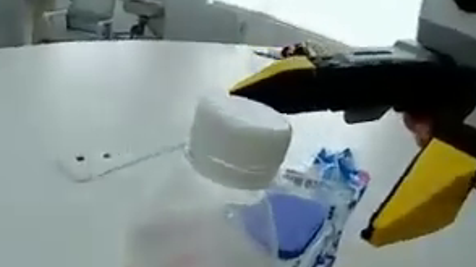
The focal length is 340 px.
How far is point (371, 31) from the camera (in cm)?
211.0
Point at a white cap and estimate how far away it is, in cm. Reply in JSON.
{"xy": [240, 136], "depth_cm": 9.8}
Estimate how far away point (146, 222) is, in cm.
12.2
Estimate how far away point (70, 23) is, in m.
2.651
